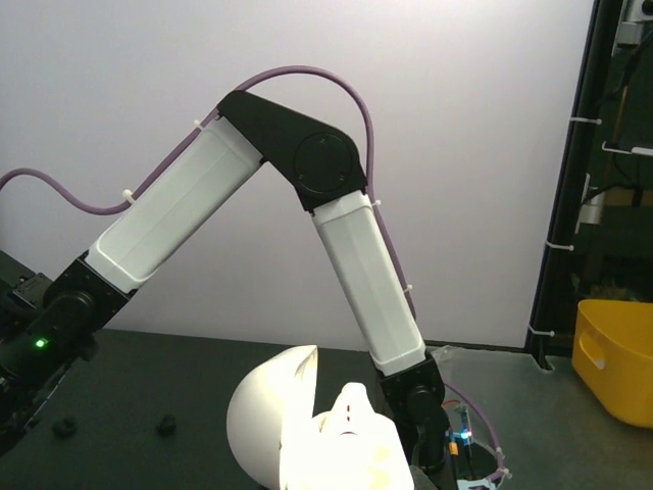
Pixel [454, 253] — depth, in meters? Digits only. 0.777
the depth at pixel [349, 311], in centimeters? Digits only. 81.8
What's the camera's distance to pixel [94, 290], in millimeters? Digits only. 394
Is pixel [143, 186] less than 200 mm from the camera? nope
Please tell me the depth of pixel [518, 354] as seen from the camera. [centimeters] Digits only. 78.9
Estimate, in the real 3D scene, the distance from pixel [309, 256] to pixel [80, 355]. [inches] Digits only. 16.9
